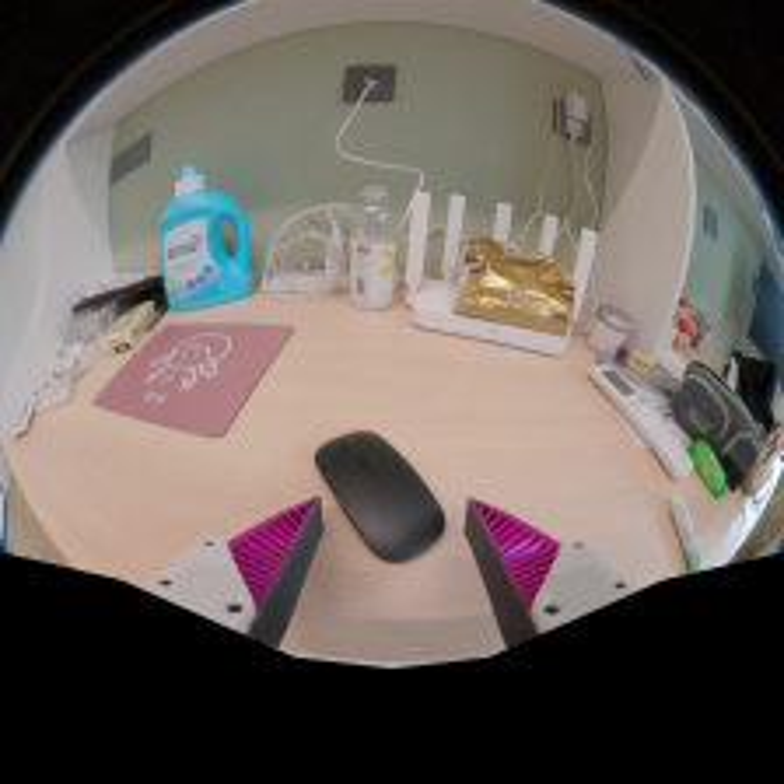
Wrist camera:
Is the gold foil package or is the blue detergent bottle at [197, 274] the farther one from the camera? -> the blue detergent bottle
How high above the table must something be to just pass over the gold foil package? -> approx. 0.118 meters
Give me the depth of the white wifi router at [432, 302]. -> approx. 0.407 meters
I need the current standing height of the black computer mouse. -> approx. 0.025 meters
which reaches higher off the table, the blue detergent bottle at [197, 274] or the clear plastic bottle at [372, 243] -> the blue detergent bottle
